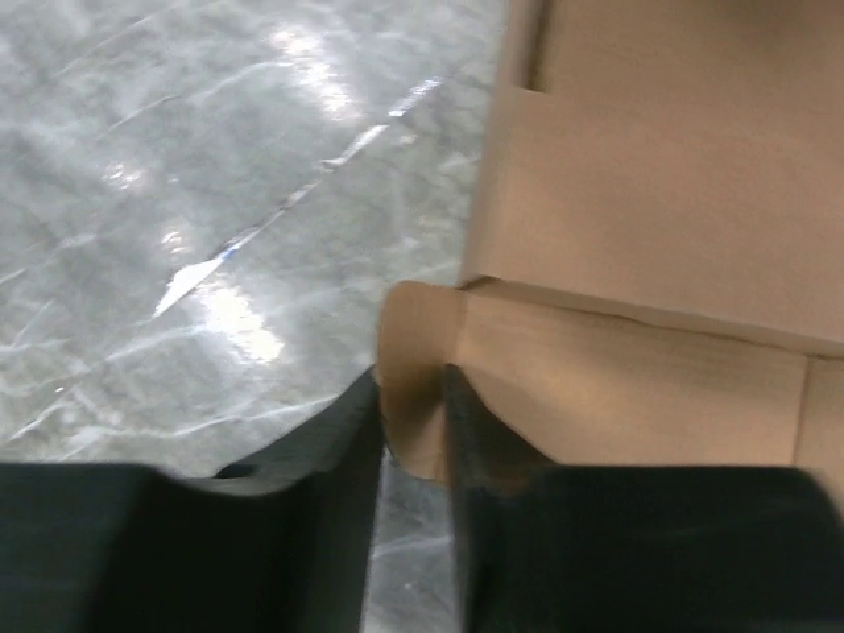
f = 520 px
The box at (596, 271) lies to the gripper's right.
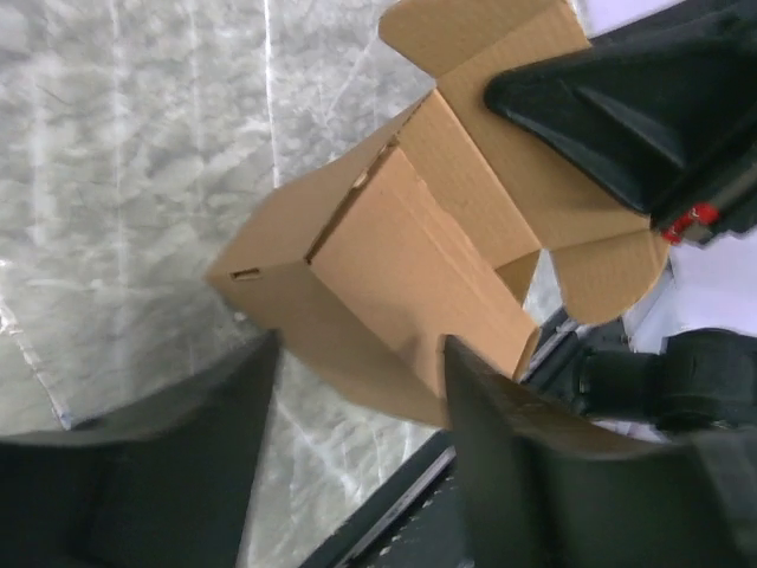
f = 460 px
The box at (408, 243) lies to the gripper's right.
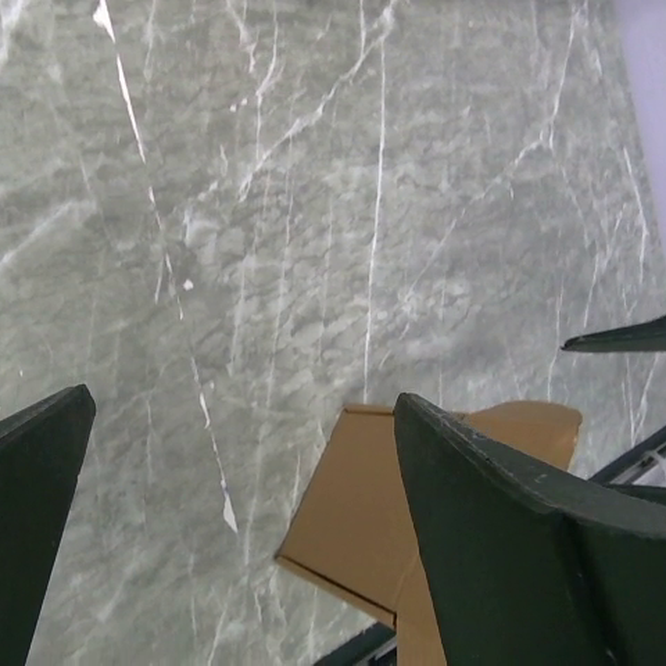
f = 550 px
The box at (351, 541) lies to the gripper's right.
